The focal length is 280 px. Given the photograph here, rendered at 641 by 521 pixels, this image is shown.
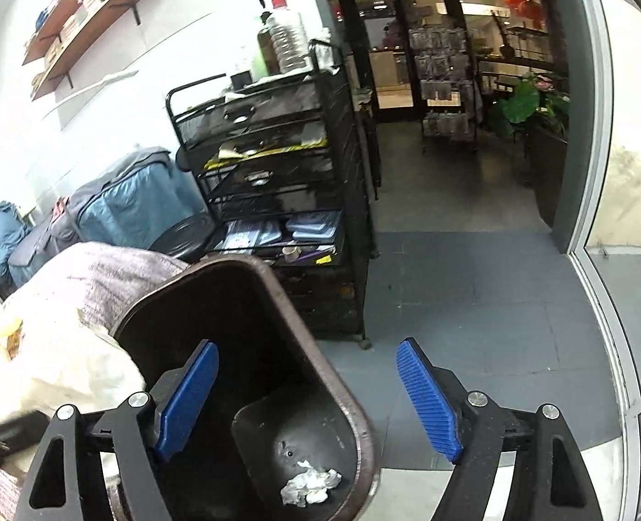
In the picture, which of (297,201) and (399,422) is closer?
(297,201)

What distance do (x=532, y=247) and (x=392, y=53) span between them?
322.7cm

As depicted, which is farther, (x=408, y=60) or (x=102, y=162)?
(x=408, y=60)

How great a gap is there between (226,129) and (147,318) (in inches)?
16.06

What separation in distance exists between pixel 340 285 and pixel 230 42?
94.0 centimetres

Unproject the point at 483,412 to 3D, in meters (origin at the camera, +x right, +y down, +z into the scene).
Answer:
(0.048, 0.044, 0.063)

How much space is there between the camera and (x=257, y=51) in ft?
1.598

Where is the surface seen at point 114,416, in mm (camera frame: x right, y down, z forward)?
(-59, 44, 55)

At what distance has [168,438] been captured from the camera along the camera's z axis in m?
0.058

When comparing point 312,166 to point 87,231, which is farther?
point 87,231

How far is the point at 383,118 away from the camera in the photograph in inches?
135.01

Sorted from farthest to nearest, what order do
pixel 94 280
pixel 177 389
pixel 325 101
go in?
pixel 325 101 > pixel 94 280 > pixel 177 389

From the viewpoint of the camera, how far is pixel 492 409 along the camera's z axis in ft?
0.211

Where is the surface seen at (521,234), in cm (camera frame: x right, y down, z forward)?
(104.3, -14.3, 117.9)

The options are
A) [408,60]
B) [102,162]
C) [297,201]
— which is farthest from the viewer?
[408,60]

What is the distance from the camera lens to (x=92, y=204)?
69.0 centimetres

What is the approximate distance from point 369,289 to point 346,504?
1.030 meters

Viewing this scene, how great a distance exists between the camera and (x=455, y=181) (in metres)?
1.751

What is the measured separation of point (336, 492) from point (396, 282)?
90.5cm

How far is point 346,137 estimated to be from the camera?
599 mm

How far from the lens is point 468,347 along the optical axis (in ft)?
2.677

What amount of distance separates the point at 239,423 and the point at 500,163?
243.3 centimetres

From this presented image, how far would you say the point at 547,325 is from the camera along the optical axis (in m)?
0.767
